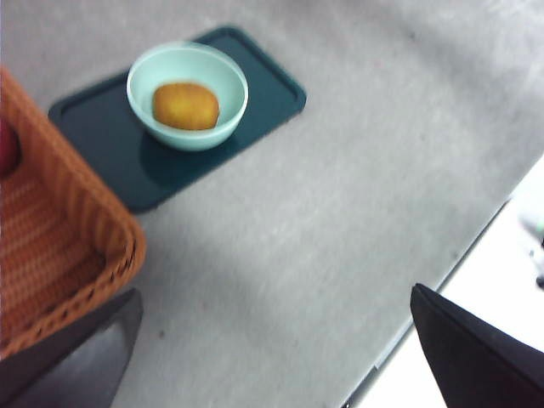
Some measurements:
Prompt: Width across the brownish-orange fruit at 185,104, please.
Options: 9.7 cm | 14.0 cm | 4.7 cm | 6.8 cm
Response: 6.8 cm

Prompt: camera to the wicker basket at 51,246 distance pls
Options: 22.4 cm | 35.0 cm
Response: 35.0 cm

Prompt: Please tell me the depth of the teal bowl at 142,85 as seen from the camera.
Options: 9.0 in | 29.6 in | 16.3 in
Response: 16.3 in

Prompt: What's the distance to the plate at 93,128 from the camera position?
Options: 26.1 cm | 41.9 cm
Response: 41.9 cm

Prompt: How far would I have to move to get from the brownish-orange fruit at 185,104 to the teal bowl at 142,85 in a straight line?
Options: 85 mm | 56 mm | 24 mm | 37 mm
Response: 56 mm

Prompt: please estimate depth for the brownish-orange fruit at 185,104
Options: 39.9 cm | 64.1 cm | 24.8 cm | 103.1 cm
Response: 39.9 cm

